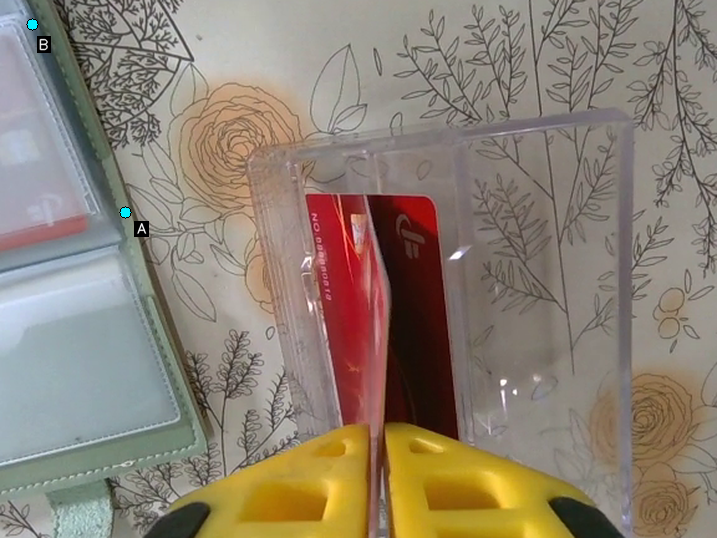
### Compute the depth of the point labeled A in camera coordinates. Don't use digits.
Fifteen centimetres.

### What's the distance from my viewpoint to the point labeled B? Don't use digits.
Thirteen centimetres.

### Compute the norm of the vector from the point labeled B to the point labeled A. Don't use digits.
Five centimetres.

